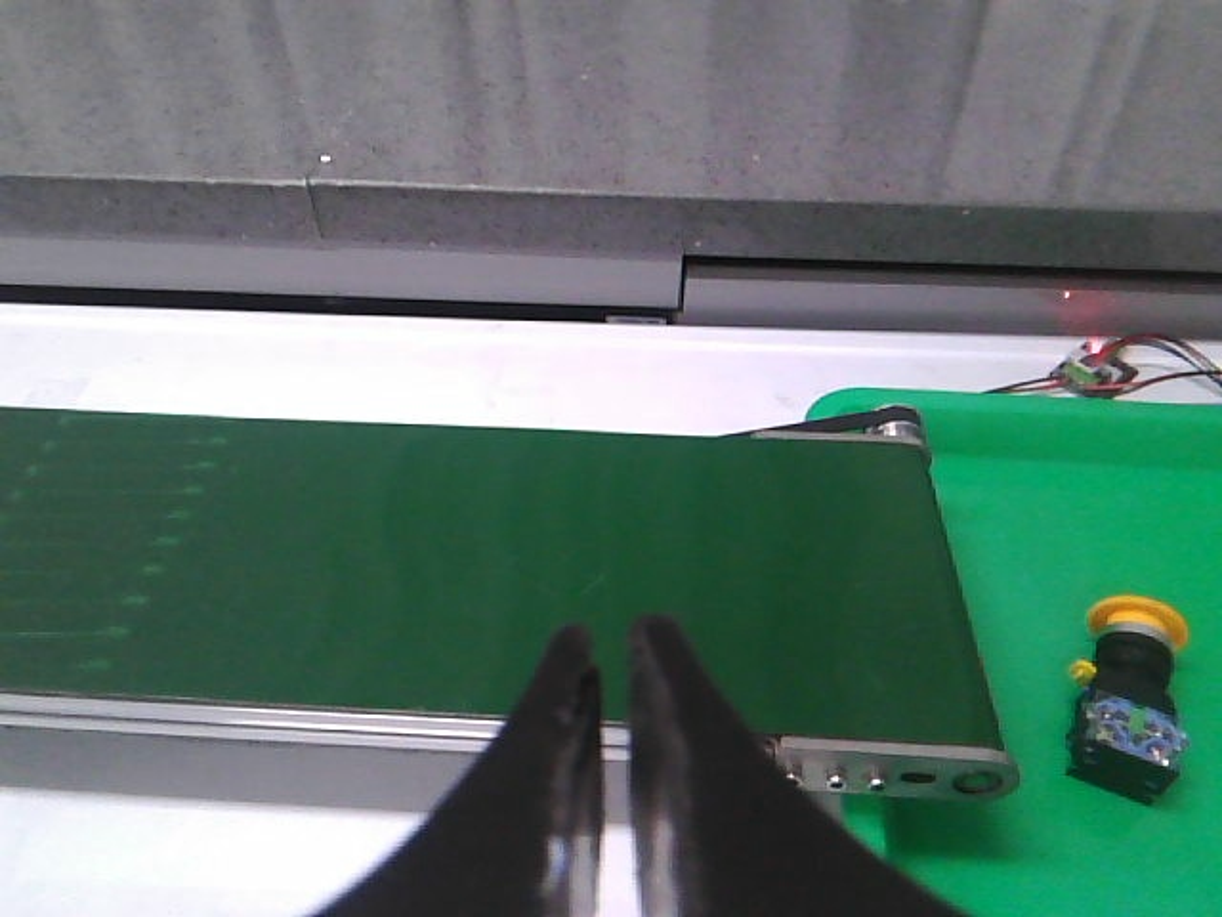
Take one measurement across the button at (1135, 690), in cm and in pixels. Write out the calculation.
True size ≈ 8.0 cm
Edge pixels: (1117, 794), (1152, 600)
Size in pixels = √((1152 − 1117)² + (794 − 600)²) = 197 px
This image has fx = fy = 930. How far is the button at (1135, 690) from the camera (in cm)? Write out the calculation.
Depth = focal length × true size / size in pixels = 930 × 8.0 / 197 = 37.8 cm
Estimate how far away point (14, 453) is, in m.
0.426
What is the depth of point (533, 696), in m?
0.093
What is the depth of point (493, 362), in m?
0.578
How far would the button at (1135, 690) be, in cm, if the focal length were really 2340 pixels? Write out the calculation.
Depth = focal length × true size / size in pixels = 2340 × 8.0 / 197 = 95.0 cm
